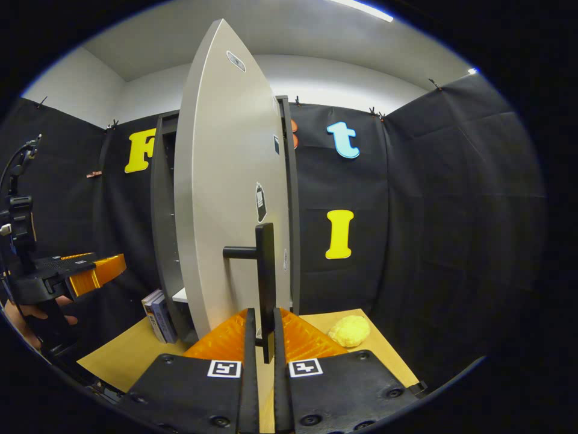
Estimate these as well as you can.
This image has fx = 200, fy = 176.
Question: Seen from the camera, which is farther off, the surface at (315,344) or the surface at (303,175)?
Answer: surface at (303,175)

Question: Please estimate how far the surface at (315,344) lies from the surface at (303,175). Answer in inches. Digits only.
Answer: 36.1

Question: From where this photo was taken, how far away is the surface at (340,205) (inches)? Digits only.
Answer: 38.2

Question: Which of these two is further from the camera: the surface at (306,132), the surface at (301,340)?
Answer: surface at (306,132)

